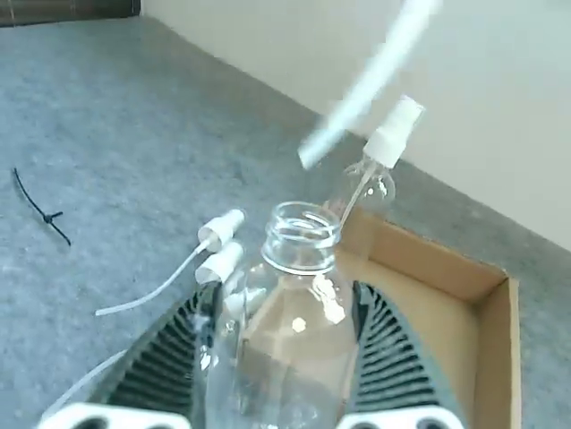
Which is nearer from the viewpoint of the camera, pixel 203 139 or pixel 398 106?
pixel 398 106

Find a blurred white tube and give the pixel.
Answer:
(366, 81)

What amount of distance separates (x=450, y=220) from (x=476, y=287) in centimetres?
11.3

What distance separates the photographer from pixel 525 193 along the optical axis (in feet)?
1.377

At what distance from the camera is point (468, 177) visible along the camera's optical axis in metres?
0.452

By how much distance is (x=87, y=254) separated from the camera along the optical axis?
0.292m

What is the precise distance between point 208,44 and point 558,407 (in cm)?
61.5

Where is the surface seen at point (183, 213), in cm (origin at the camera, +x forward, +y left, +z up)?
(34.4, 8.7, 0.1)

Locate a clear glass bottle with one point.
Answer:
(298,237)

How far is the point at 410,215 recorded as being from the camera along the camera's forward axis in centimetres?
40.8

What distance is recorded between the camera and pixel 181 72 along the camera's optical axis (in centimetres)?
55.7

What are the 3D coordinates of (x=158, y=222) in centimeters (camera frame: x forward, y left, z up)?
(33.1, 10.3, -0.7)

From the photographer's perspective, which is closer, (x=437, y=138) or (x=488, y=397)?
(x=488, y=397)

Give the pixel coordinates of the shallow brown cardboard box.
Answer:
(428, 296)

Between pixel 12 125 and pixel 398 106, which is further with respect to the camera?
pixel 12 125

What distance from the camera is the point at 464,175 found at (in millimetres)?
454

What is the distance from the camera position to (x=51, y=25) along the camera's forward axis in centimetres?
59.6

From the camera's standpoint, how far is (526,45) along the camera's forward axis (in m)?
0.369

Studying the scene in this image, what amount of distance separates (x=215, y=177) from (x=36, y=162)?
0.502ft

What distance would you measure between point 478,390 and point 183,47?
588 millimetres
